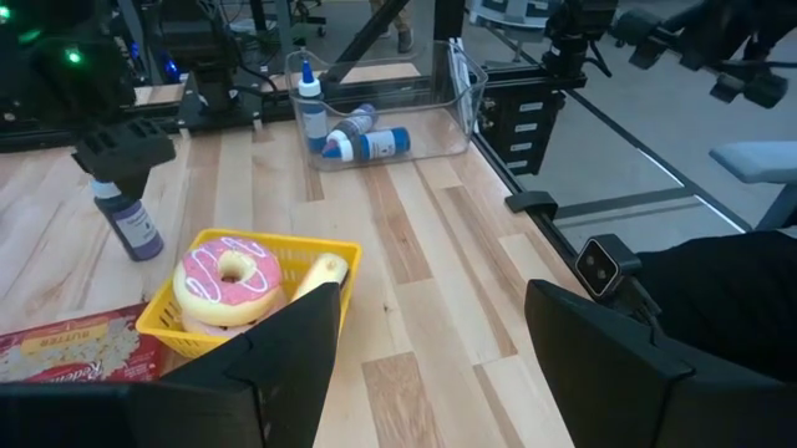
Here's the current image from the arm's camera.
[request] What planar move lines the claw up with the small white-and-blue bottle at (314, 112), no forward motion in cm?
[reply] left: 12 and up: 2
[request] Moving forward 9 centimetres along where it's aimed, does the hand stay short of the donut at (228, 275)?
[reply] yes
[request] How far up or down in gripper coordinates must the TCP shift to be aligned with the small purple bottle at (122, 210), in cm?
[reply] down: 6
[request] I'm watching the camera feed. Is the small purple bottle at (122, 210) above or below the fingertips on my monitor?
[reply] above
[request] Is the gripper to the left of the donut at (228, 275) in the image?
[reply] no
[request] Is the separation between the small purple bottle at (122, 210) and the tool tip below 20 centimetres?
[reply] no
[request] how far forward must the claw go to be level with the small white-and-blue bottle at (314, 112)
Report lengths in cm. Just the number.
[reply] 43
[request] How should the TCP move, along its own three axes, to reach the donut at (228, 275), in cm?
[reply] left: 16, down: 10 and forward: 21
